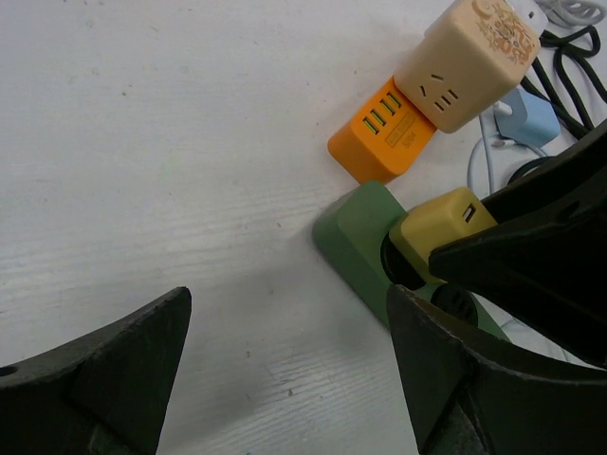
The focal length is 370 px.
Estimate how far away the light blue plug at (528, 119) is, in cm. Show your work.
Physical span ≈ 4.1 cm
Endpoints: (518, 142), (538, 98)
Span in pixels = sqrt((538 - 518)^2 + (142 - 98)^2) = 48 px
Distance = focal length * physical span / span in pixels = 370 * 4.1 / 48 = 31.6 cm
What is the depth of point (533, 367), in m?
0.069
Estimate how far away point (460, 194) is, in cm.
17.5
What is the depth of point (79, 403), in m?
0.073
